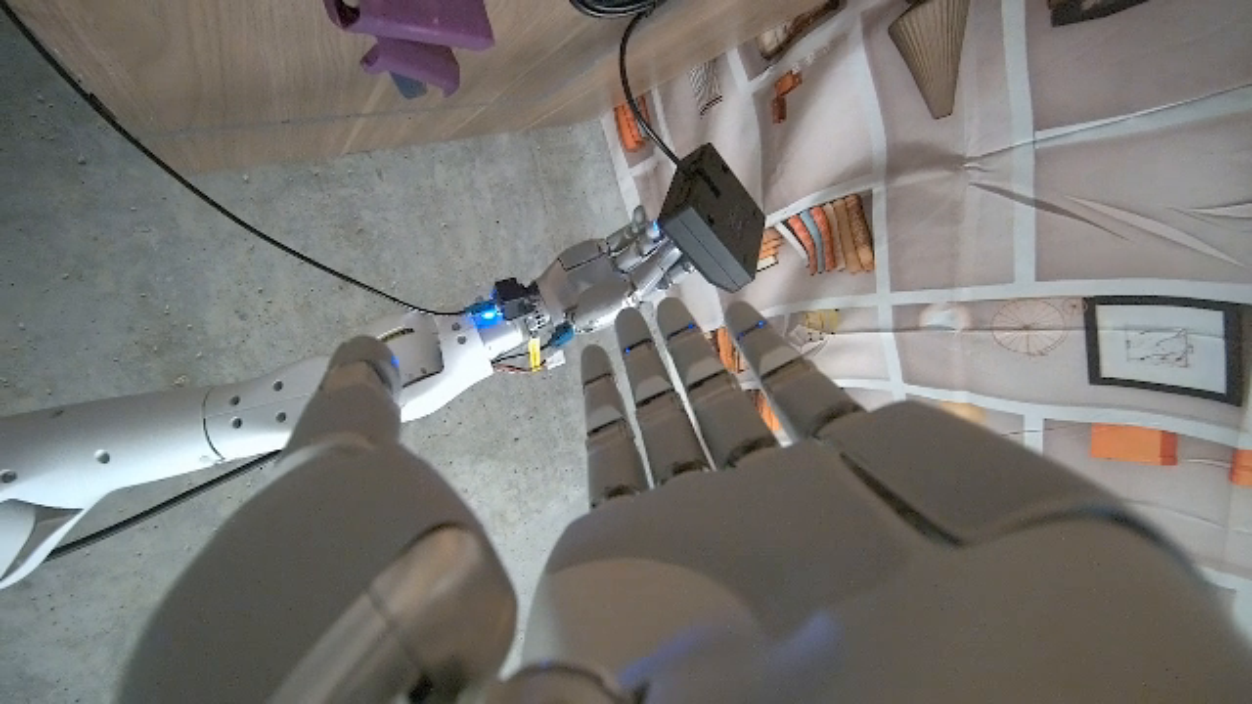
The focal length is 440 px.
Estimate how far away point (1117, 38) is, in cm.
40.5
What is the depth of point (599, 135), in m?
1.02
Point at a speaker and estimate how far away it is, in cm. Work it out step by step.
Pixel: (711, 216)
Opposite edges: (675, 170), (752, 276)
Size in the image = √((752 − 675)² + (276 − 170)²) = 131 px
Physical size ≈ 10.8 cm
Depth = focal length × physical size ÷ size in the image = 440 × 10.8 ÷ 131 = 36.3 cm
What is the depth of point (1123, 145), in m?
0.43
